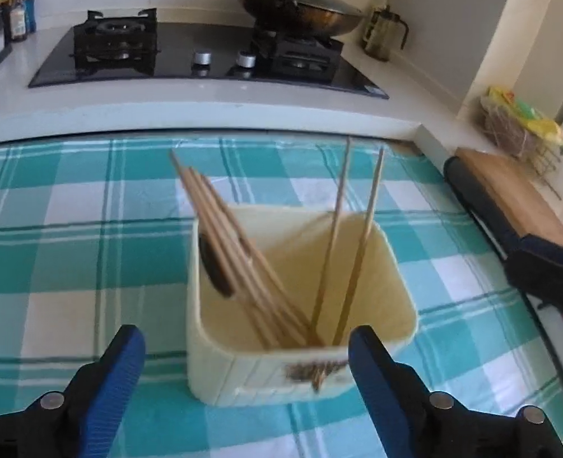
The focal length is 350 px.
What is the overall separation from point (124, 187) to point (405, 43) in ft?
3.245

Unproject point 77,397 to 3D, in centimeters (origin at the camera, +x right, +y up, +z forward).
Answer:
(-5.2, -4.3, 7.0)

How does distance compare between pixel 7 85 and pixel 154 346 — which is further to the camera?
pixel 7 85

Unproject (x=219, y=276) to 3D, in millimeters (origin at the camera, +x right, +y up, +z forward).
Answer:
(-48, -37, 264)

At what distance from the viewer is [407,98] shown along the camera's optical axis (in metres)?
0.791

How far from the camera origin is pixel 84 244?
351 millimetres

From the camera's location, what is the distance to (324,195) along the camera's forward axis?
1.692 feet

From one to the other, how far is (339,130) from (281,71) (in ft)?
0.600

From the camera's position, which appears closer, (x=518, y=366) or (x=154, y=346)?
(x=154, y=346)

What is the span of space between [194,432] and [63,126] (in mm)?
474

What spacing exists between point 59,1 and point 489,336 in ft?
4.077

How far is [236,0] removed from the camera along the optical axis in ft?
2.907

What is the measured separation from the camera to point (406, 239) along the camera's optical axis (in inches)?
19.64

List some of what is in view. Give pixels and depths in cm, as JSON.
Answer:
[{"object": "cream holder", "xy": [298, 319], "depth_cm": 28.1}, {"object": "checked tablecloth", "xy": [35, 274], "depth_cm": 30.5}]

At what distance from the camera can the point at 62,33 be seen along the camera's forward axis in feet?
2.216

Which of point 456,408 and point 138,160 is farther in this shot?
point 138,160

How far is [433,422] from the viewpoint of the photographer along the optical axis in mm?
72

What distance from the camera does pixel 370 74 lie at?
2.806 ft
